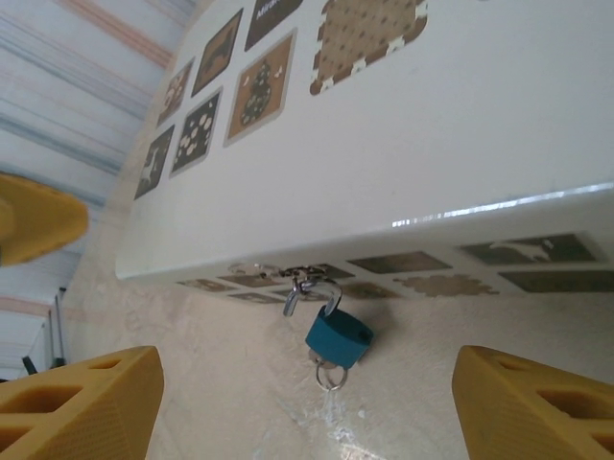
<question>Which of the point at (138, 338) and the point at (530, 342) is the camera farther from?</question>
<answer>the point at (138, 338)</answer>
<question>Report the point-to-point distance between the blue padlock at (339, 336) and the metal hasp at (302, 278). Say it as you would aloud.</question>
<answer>thirty-six millimetres</answer>
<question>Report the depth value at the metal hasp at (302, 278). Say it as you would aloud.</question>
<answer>one hundred thirty-seven millimetres</answer>
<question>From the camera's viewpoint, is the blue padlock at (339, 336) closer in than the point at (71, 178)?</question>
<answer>yes</answer>
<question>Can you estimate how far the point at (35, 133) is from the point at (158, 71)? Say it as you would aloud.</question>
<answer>two hundred thirty-eight millimetres</answer>
